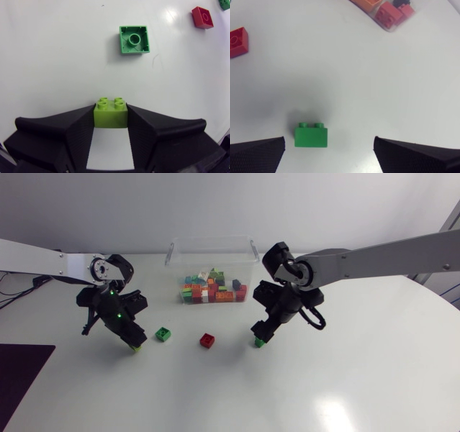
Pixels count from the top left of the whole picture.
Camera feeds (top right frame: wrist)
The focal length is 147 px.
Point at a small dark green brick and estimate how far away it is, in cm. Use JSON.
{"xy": [310, 134], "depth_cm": 13.6}
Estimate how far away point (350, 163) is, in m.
0.168
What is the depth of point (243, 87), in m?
0.162
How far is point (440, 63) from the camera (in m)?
0.210
